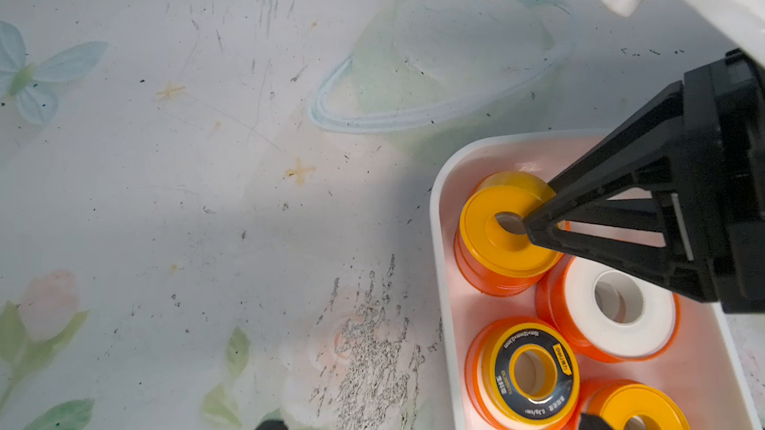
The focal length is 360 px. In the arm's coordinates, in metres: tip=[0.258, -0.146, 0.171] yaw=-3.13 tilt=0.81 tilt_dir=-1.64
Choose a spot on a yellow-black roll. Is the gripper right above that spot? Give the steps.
Yellow-black roll: pixel (533, 371)
Spot straight below the gripper: (410, 377)
Gap right in the picture ~ 0.076 m
Gap up in the picture ~ 0.005 m
Picture right, in the arm's axes = (cos(yaw), sin(yaw)) = (cos(-3.13), sin(-3.13)) = (-1.000, -0.012)
Picture up, in the arm's axes = (-sin(yaw), cos(yaw)) = (0.012, -1.000)
Move = gap right * picture right + gap up * picture up = 0.076 * (-1.000, -0.012) + 0.005 * (0.012, -1.000) = (-0.076, -0.006) m
New position = tip + move = (0.258, -0.146) + (-0.076, -0.006) = (0.182, -0.152) m
Distance to move = sqrt((-0.076)**2 + (-0.006)**2) = 0.076 m
Lined up (within 0.02 m)? 0.076 >= 0.02, so no
